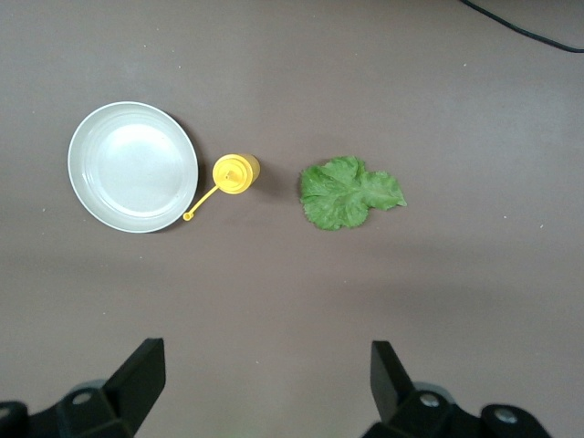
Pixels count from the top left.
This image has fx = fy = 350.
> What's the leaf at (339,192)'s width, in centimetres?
14.4cm.
